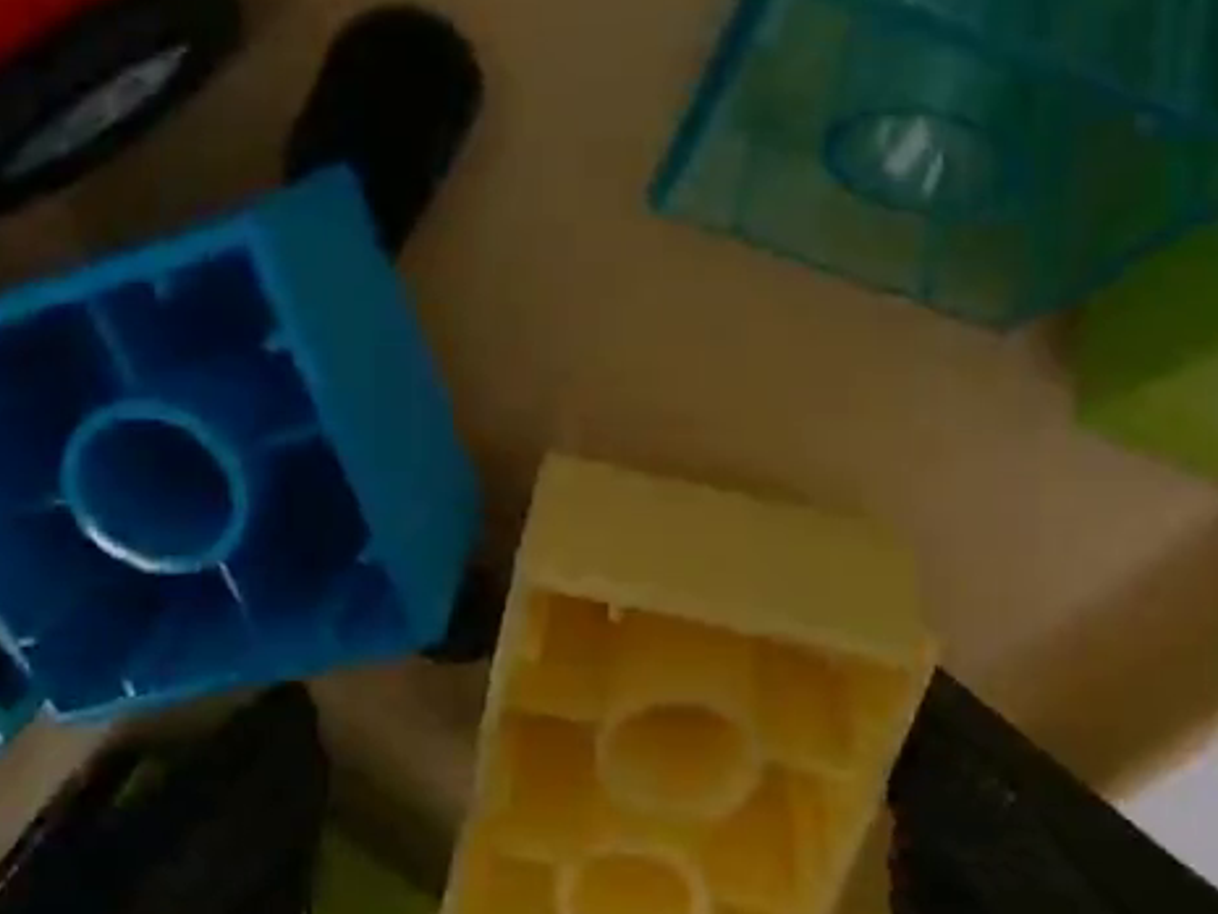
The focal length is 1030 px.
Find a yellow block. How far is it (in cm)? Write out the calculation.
Location: (645, 768)
Endpoints: (485, 712), (884, 800)
Size in pixels = sqrt((884 - 485)^2 + (800 - 712)^2) = 409 px
Real size ≈ 3.1 cm
Depth = focal length * real size / size in pixels = 1030 * 3.1 / 409 = 7.8 cm
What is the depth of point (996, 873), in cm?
7.0
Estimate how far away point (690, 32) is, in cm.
8.1
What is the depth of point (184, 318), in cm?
6.9
